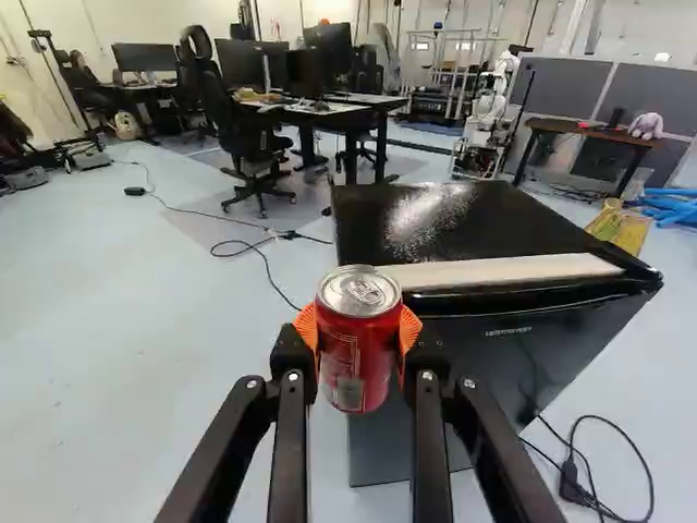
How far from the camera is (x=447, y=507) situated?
78 millimetres

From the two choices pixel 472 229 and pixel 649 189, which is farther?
pixel 649 189

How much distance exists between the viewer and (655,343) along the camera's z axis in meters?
1.265

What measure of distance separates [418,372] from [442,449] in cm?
3.7

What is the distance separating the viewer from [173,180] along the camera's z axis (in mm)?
2829

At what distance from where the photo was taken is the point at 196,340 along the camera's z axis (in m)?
1.212

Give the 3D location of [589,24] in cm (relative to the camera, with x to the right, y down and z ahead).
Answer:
(223.2, -238.8, 236.0)

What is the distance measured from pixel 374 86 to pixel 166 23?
4193mm

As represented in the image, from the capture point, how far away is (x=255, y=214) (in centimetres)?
222.8

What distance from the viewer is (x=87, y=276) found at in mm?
1561

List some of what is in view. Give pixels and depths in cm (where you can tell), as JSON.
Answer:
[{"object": "red can", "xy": [353, 353], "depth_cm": 16.8}, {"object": "desk", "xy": [376, 100]}]

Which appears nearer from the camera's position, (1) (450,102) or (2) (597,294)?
(2) (597,294)

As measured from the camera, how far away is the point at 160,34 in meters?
4.056

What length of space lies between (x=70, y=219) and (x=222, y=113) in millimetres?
1675

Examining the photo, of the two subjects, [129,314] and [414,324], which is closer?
[414,324]

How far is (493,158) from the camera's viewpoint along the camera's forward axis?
2.631 m

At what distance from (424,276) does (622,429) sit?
1231 mm

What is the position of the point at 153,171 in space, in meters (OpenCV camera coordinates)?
(-2.424, -1.192, 3.045)
